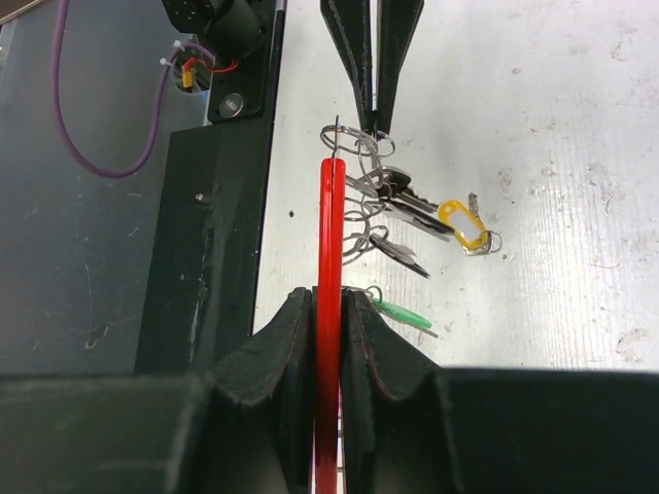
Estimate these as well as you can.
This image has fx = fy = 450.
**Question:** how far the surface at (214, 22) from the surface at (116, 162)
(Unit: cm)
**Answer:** 22 centimeters or so.

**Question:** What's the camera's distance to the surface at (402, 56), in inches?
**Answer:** 8 inches or so.

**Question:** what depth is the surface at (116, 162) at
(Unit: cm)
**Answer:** It's 55 centimeters away.

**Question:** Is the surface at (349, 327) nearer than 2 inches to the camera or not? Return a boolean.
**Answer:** false

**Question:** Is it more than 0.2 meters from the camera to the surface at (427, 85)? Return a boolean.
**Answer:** true

